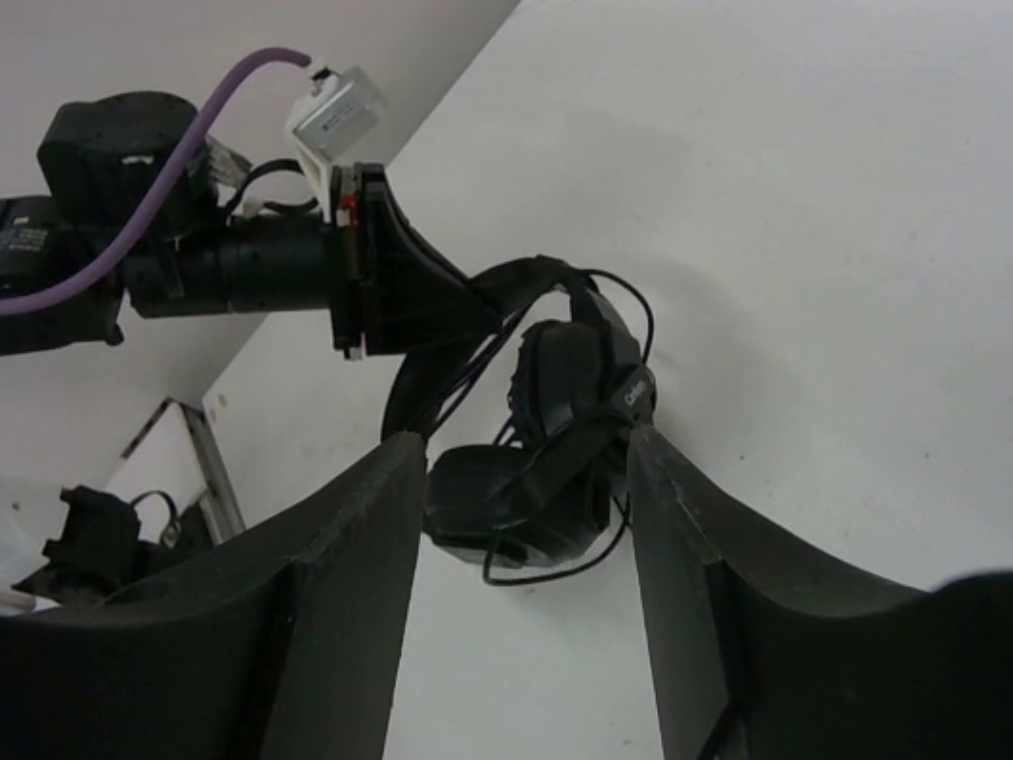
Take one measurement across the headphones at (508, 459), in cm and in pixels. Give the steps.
Actual size ≈ 16.7 cm
Opposite edges: (483, 568), (554, 261)
Size in pixels = √((554 − 483)² + (568 − 261)²) = 315 px
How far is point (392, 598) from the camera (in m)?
0.12
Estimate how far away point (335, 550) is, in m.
0.09
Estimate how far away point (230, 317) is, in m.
0.93
